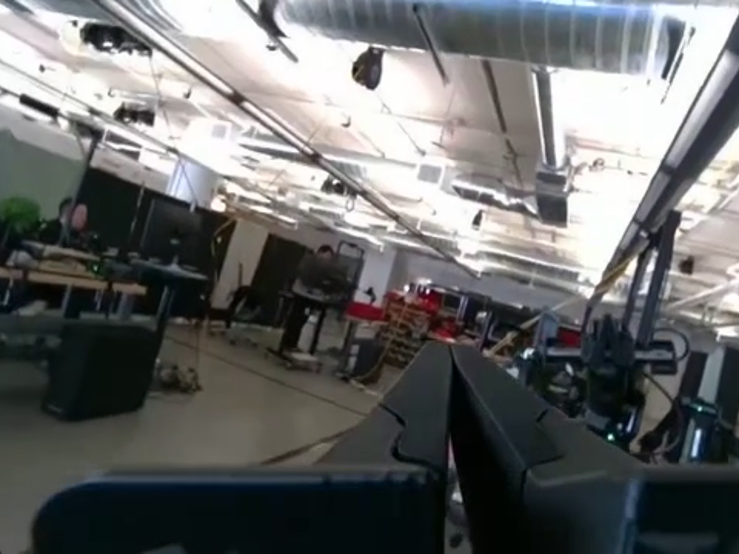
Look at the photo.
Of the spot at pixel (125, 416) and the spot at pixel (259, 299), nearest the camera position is the spot at pixel (125, 416).
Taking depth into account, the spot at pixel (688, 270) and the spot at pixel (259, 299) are 4.82 metres apart.
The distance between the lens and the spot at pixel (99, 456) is 2.95 metres.
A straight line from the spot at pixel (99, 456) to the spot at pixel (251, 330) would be 2.88 metres long.
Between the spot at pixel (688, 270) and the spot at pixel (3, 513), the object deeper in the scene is the spot at pixel (688, 270).
